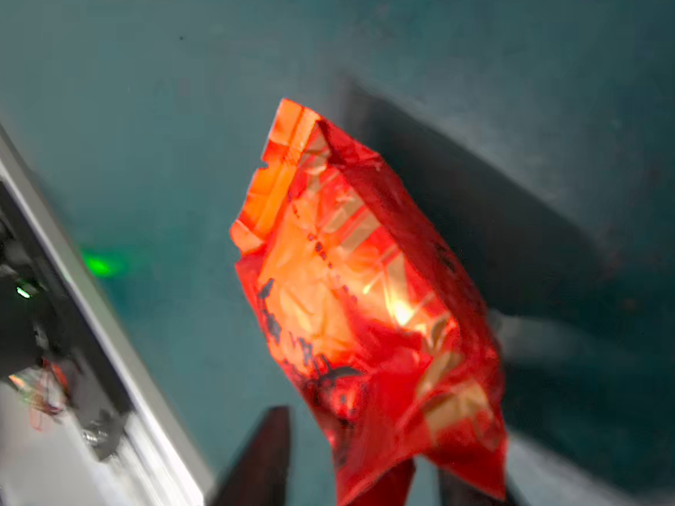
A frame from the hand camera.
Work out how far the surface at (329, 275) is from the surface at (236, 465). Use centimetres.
4.1 centimetres
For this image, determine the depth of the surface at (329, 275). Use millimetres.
81 millimetres
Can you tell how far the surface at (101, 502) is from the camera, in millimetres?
301 millimetres
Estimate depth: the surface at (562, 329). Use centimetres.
9.1 centimetres
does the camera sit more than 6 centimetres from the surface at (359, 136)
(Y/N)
Y
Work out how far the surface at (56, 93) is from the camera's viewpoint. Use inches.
8.3 inches
